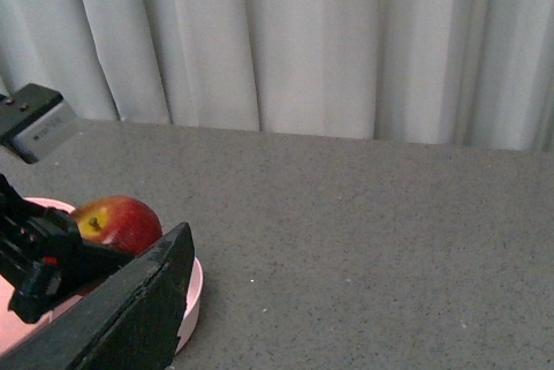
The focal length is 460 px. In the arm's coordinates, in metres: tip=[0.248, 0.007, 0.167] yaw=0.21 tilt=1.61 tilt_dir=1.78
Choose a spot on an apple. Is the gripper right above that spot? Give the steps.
Apple: at (120, 223)
Going straight down, the gripper lands: below the picture
Gap right in the picture: about -0.173 m
Gap up in the picture: about 0.193 m
Picture right, in the arm's axes = (cos(yaw), sin(yaw)) = (cos(0.21), sin(0.21)) = (0.978, 0.208)
Picture up, in the arm's axes = (-sin(yaw), cos(yaw)) = (-0.208, 0.978)
Move = gap right * picture right + gap up * picture up = -0.173 * (0.978, 0.208) + 0.193 * (-0.208, 0.978) = (-0.209, 0.153) m
Target = tip + move = (0.248, 0.007) + (-0.209, 0.153) = (0.039, 0.160) m
Distance to move = sqrt((-0.209)^2 + 0.153^2) = 0.259 m
Lined up (within 0.02 m)? 0.259 >= 0.02, so no
